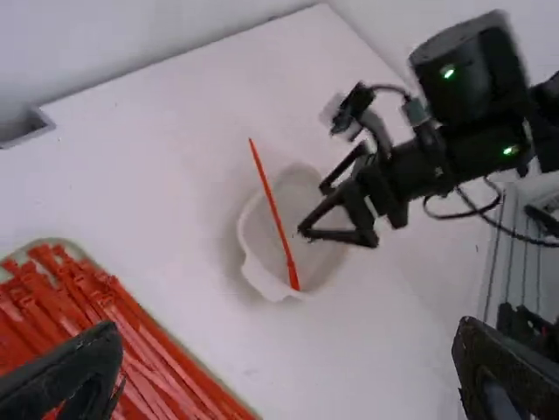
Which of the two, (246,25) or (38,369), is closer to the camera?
(38,369)

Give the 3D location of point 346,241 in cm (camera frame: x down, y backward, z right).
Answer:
(2.8, -33.1, 5.7)

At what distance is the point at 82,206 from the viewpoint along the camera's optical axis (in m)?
0.36

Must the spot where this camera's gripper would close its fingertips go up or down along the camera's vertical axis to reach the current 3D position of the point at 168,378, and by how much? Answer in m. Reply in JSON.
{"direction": "down", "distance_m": 0.122}

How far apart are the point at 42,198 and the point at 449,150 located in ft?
1.30

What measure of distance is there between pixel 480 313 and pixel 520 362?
62.0 centimetres

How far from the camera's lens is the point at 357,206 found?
0.30m

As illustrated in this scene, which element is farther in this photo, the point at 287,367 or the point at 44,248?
the point at 287,367

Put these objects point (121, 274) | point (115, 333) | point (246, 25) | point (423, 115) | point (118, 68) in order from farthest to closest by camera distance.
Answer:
point (246, 25) → point (118, 68) → point (121, 274) → point (423, 115) → point (115, 333)

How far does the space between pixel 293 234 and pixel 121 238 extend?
0.22m

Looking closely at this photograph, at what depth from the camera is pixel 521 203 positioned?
843 millimetres

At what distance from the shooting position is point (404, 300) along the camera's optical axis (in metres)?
0.53

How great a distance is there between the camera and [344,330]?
45.2 cm

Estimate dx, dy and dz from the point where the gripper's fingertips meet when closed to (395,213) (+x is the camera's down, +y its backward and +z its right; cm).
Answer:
(-3.5, -22.0, 9.9)

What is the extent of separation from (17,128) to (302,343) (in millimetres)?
408

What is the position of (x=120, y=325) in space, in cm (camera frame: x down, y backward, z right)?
(10.5, -32.0, -15.7)

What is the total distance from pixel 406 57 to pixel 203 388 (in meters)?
0.88

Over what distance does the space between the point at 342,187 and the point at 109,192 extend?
0.859ft

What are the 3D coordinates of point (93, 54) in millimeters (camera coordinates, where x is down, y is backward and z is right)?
(-198, -423, -242)

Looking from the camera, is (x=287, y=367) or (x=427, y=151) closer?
(x=427, y=151)

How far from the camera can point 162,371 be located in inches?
12.62

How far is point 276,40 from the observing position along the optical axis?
691 millimetres

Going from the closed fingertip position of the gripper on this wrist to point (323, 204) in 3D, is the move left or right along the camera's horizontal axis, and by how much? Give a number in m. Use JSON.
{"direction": "right", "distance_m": 0.034}

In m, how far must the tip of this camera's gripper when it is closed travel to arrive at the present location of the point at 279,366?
0.33

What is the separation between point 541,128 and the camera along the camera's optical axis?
0.25m

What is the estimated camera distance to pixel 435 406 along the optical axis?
467 mm

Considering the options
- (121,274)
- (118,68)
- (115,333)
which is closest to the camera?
(115,333)
